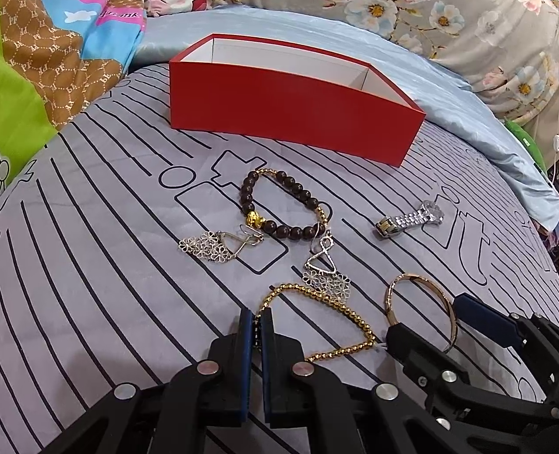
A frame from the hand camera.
Q1. The spot at (139, 316) is how far from the camera? No need to be exact.
A1. about 0.11 meters

Q2. I'd like the distance from the camera to the spot at (255, 76). No need to be exact.
A2. about 0.19 meters

Q3. The spot at (299, 113) is how far from the camera? No need to be exact.
A3. about 0.21 meters

Q4. How far back from the lens is the spot at (330, 152)? No need to be exact.
A4. about 0.24 meters

Q5. Checking: how far is the spot at (313, 162) from my camera right now? No need to be exact.
A5. about 0.22 meters

Q6. Straight-line distance, the spot at (117, 361) to the spot at (330, 152)? No need to be exact.
A6. about 0.23 meters

Q7. How far back from the lens is the spot at (178, 237)? No need to be exact.
A7. about 0.15 meters

Q8. Estimate the camera's range to the spot at (117, 361). No need to be exact.
A8. about 0.10 meters

